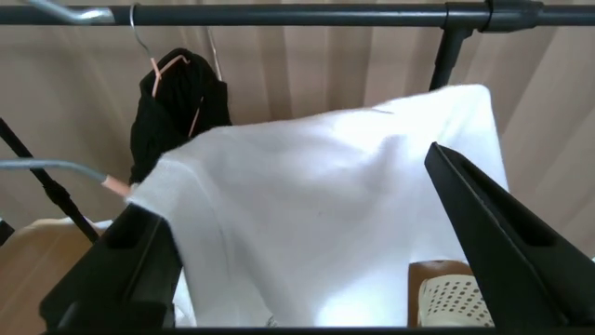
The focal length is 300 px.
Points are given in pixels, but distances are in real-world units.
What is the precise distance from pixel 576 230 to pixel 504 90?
0.733 metres

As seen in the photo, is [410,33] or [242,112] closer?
[410,33]

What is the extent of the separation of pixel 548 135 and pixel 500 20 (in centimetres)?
74.3

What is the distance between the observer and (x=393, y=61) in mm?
760

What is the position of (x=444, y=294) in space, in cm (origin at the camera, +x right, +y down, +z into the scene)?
(52.6, 44.2, 104.2)

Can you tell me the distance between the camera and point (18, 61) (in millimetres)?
866

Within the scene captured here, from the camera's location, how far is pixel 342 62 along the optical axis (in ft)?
2.594

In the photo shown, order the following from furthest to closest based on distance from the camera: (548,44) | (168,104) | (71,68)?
(71,68) → (548,44) → (168,104)

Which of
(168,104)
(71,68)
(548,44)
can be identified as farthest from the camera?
(71,68)

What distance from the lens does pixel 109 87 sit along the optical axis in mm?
903

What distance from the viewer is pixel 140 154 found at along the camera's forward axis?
467mm

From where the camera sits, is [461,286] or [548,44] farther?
[461,286]

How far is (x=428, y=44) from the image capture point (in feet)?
2.385

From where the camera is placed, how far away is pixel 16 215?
1.486m

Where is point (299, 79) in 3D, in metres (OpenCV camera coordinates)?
(0.014, -0.242, 0.824)

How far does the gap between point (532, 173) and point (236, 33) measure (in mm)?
996

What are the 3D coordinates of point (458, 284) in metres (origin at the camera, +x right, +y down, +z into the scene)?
(0.554, 0.392, 1.004)

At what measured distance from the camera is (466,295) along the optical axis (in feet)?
3.331

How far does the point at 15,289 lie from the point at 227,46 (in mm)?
1441

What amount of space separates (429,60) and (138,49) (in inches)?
30.00

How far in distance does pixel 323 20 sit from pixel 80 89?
0.901m

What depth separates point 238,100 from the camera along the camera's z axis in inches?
34.95

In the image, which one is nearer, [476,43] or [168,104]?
[168,104]
